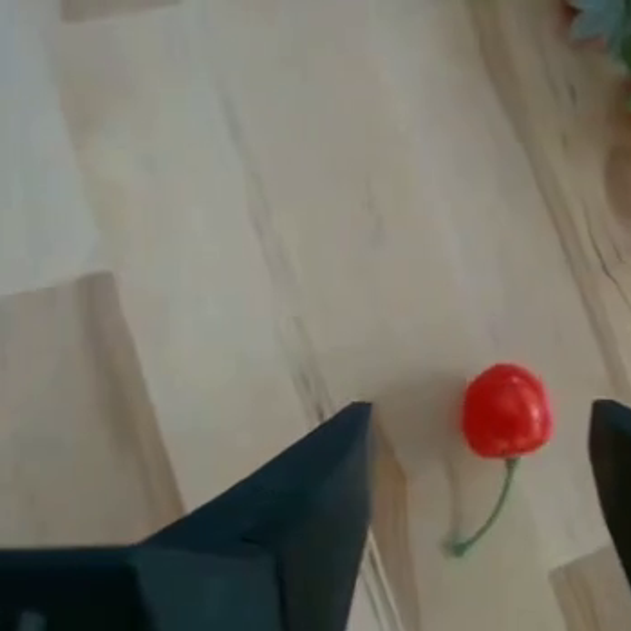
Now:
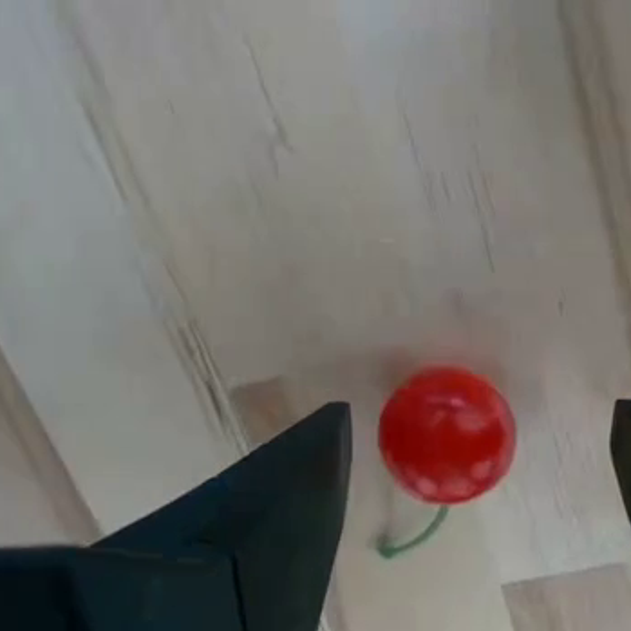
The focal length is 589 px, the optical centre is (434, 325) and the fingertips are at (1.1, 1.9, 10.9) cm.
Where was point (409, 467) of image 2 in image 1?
[487, 433]
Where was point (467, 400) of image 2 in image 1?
[523, 378]
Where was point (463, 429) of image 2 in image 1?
[524, 396]
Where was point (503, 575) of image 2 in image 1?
[550, 562]
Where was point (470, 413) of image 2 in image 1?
[526, 389]
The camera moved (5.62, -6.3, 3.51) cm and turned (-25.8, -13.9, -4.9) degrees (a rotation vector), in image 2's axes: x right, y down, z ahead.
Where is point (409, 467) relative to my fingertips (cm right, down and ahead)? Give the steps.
In image 1: (487, 433)
Lens distortion: small
With the camera's turn undone = (487, 433) rotated by (25.8, 13.9, 4.9) degrees = (644, 171)
Parallax in y = 171 − 467 = -296 px
Pixels from centre = 171 − 325 = -154 px
Depth = (focal length × move down − pixels from centre × move ahead) / parallax = (589 × (-6.3) − (-154) × 3.51) / (-296) = (-3710.7 − (-540.54)) / (-296) = -3170.16 / (-296) = 10.7 cm
Right of the camera = (x − centre x) × depth / focal length = (409 − 434) × 10.7 / 589 = -0.5 cm
Down from the camera = (y − centre y) × depth / focal length = (467 − 325) × 10.7 / 589 = 2.6 cm
Offset = (right, down, depth) − fingertips = (-0.5, 2.6, 10.7) − (1.1, 1.9, 10.9) = (-1.6, 0.7, -0.2) cm
Between the fingers? yes
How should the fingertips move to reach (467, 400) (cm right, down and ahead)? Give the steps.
In image 1: (523, 378)
Lens distortion: small
With the camera's turn undone = (523, 378) rotated by (25.8, 13.9, 4.9) degrees = (698, 111)
Parallax in y = 111 − 400 = -289 px
Pixels from centre = 111 − 325 = -214 px
Depth = (focal length × move down − pixels from centre × move ahead) / parallax = (589 × (-6.3) − (-214) × 3.51) / (-289) = (-3710.7 − (-751.14)) / (-289) = -2959.56 / (-289) = 10.2 cm
Right of the camera = (x − centre x) × depth / focal length = (467 − 434) × 10.2 / 589 = 0.6 cm
Down from the camera = (y − centre y) × depth / focal length = (400 − 325) × 10.2 / 589 = 1.3 cm
Offset = (right, down, depth) − fingertips = (0.6, 1.3, 10.2) − (1.1, 1.9, 10.9) = (-0.5, -0.6, -0.7) cm
Between the fingers? yes
